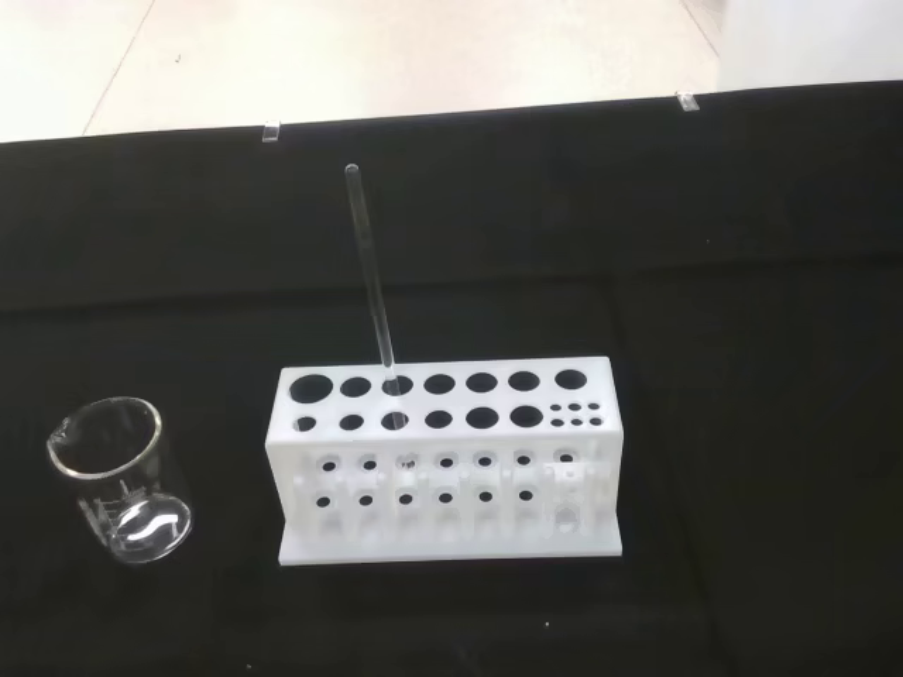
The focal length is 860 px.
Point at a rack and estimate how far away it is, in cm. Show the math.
Location: (445, 473)
Edges: (272, 466), (621, 456)
Apparent span = √((621 − 272)² + (466 − 456)²) = 349 px
True span ≈ 22.7 cm
Depth = focal length × true span / apparent span = 860 × 22.7 / 349 = 55.9 cm
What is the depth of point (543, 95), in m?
2.130
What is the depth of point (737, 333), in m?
0.742
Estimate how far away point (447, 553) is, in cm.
58.0
